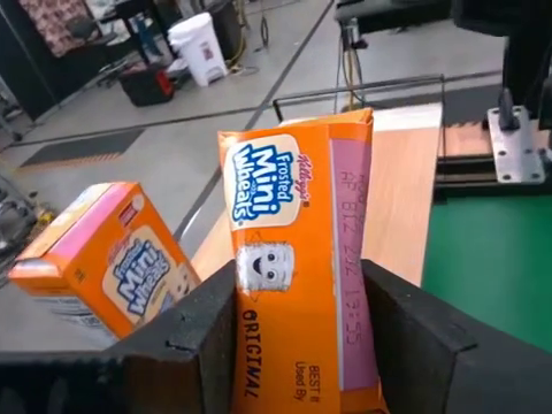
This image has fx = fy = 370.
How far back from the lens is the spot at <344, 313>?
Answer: about 82 millimeters
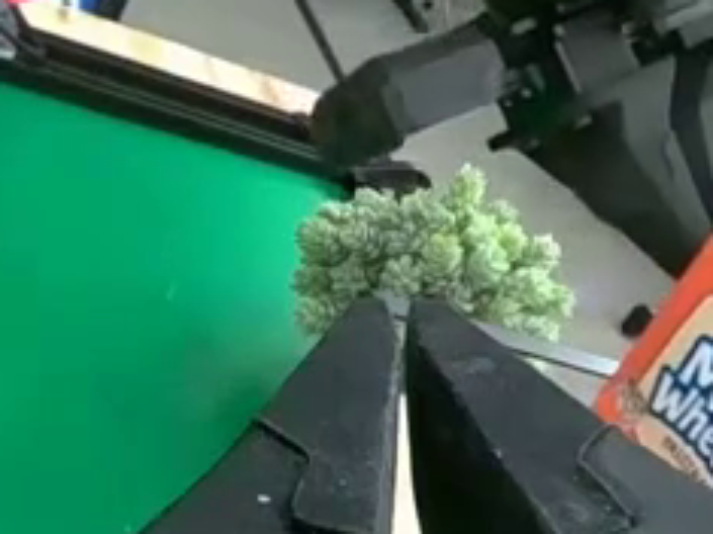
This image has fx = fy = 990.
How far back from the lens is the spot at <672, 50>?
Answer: about 277 millimeters
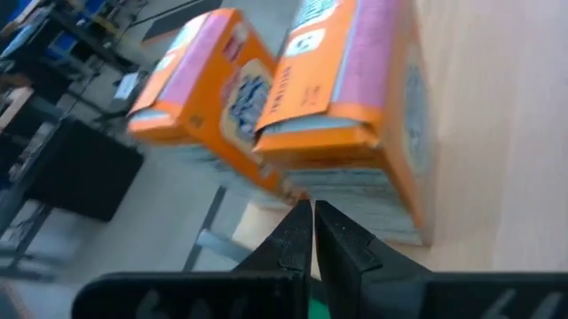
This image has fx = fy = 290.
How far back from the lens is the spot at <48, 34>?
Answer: about 2223 millimeters
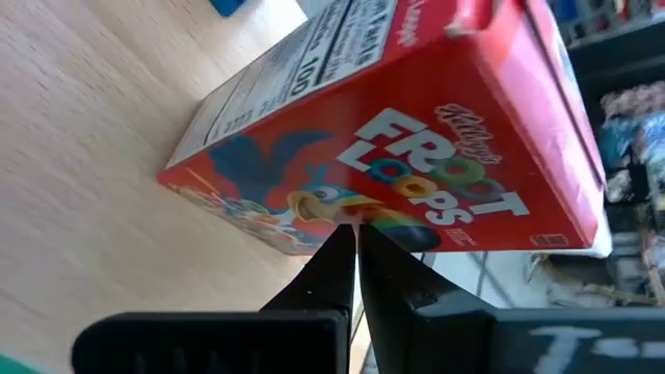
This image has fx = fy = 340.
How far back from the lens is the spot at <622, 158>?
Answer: about 3189 millimeters
